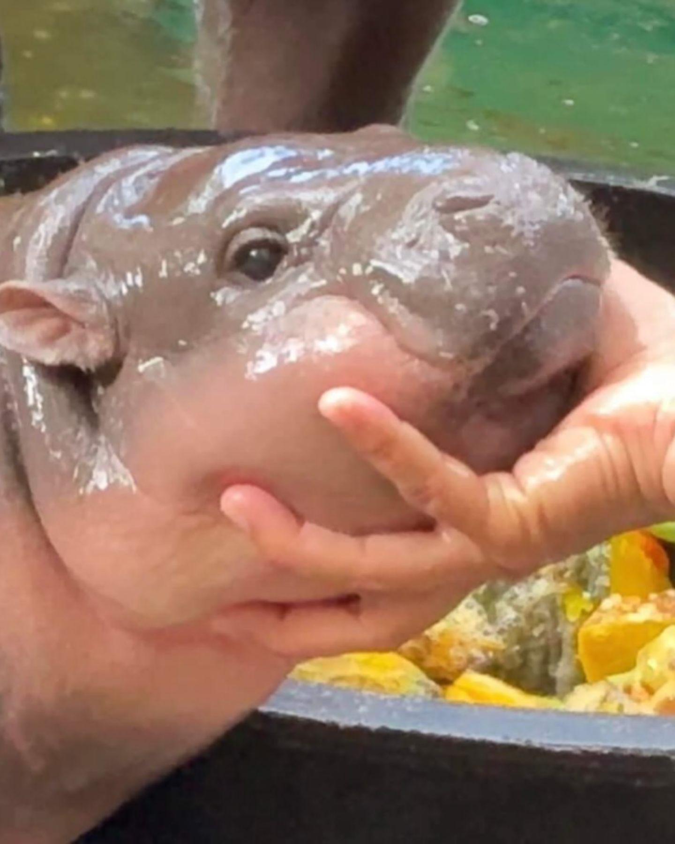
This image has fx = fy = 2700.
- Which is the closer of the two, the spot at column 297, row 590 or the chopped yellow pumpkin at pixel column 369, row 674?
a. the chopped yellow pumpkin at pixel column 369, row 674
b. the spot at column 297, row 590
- b.
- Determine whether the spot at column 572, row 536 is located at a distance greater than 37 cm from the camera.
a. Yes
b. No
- a.
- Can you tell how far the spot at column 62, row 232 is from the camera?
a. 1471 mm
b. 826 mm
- b.
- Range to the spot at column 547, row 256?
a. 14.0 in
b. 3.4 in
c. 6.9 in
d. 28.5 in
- d.
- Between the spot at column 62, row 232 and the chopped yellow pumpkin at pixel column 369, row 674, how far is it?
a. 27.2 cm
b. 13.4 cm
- a.
